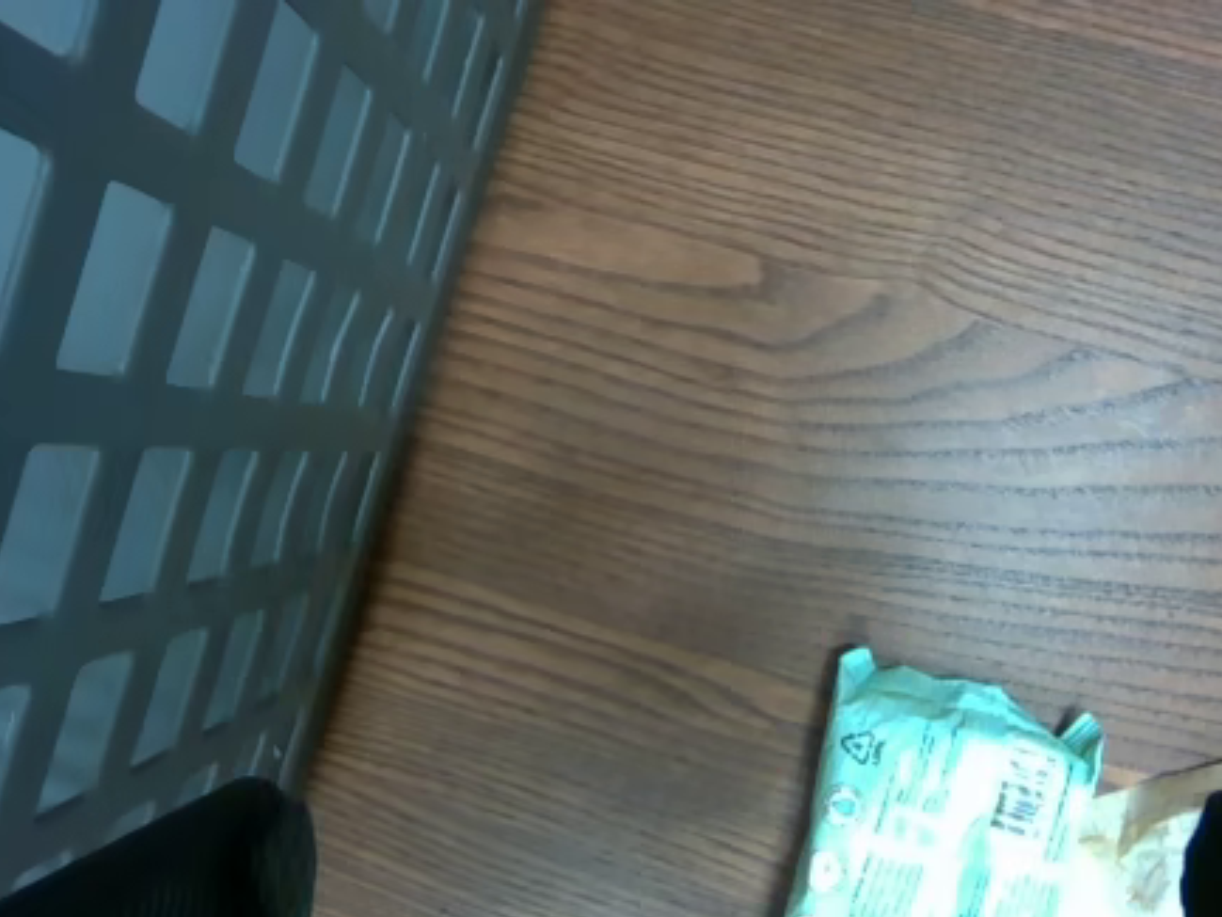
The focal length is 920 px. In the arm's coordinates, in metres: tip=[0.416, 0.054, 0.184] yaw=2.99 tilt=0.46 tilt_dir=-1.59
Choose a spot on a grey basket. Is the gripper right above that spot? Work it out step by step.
Grey basket: at (156, 184)
Where the gripper would land: (769, 620)
Gap right in the image ~ -0.085 m
Gap up in the image ~ 0.079 m
Image right, in the arm's axes = (cos(yaw), sin(yaw)) = (cos(2.99), sin(2.99)) = (-0.989, 0.151)
Image up, in the arm's axes = (-sin(yaw), cos(yaw)) = (-0.151, -0.989)
Move = gap right * image right + gap up * image up = -0.085 * (-0.989, 0.151) + 0.079 * (-0.151, -0.989) = (0.072, -0.091) m
Goal = tip + move = (0.416, 0.054) + (0.072, -0.091) = (0.488, -0.037) m
Length of the move = sqrt(0.072**2 + (-0.091)**2) = 0.116 m
Lined up (within 0.02 m)? 0.116 >= 0.02, so no
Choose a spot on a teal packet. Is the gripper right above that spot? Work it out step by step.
Teal packet: at (952, 791)
Where the gripper would land: (769, 620)
Gap right in the image ~ 0.053 m
Gap up in the image ~ -0.043 m
Image right, in the arm's axes = (cos(yaw), sin(yaw)) = (cos(2.99), sin(2.99)) = (-0.989, 0.151)
Image up, in the arm's axes = (-sin(yaw), cos(yaw)) = (-0.151, -0.989)
Move = gap right * image right + gap up * image up = 0.053 * (-0.989, 0.151) + (-0.043) * (-0.151, -0.989) = (-0.046, 0.051) m
Goal = tip + move = (0.416, 0.054) + (-0.046, 0.051) = (0.370, 0.105) m
Length of the move = sqrt((-0.046)**2 + 0.051**2) = 0.069 m
Lined up (within 0.02 m)? 0.069 >= 0.02, so no
